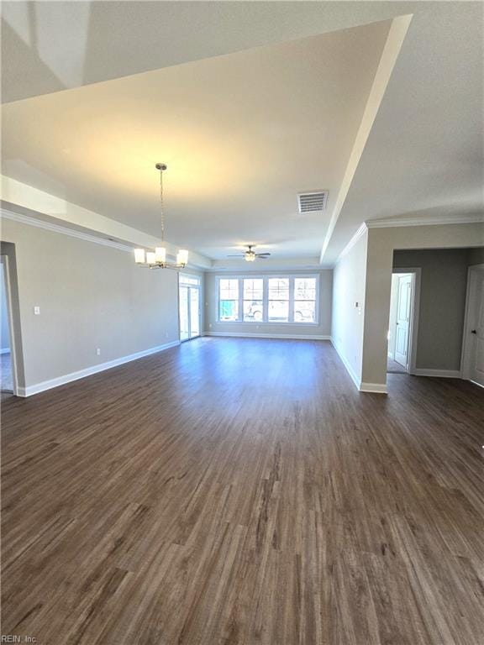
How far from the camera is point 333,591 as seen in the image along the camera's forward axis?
1.40 metres

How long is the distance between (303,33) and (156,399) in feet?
13.4

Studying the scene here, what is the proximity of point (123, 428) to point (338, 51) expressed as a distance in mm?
3734

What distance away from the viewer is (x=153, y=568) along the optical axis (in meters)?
1.52

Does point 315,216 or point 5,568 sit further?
point 315,216

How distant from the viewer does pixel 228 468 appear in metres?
2.44

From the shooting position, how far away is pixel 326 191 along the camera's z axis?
3592 mm

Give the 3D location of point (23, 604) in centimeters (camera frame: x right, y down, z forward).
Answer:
(-106, 137, 133)

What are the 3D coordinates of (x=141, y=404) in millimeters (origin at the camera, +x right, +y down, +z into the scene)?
(-1426, 1164, 3896)

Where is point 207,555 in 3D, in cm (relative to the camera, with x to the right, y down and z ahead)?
(-20, 136, 160)

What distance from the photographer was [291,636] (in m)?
1.21

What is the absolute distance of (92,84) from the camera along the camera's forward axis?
1.66 meters

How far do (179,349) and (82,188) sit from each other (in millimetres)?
5057

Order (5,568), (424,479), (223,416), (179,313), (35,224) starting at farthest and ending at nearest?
1. (179,313)
2. (35,224)
3. (223,416)
4. (424,479)
5. (5,568)

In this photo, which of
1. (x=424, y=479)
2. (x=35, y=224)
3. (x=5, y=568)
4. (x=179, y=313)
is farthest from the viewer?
(x=179, y=313)

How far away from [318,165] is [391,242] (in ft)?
6.80

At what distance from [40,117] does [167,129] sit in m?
0.96

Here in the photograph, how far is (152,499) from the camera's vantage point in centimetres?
205

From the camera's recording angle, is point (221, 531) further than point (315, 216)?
No

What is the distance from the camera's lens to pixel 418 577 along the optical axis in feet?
4.83

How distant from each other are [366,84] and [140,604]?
322 cm

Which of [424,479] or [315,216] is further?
[315,216]

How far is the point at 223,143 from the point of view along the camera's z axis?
2516 mm
